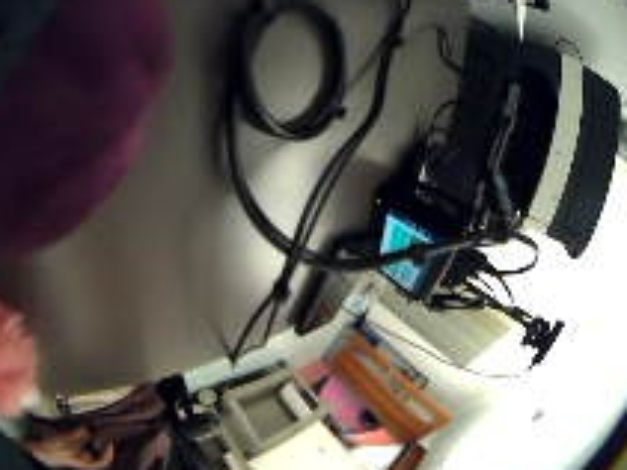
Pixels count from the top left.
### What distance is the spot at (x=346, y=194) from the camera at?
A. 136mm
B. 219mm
B

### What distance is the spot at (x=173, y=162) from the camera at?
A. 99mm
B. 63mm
A

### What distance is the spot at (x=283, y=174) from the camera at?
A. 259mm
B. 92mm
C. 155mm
C

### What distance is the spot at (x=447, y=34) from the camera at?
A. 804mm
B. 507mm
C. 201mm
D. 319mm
C

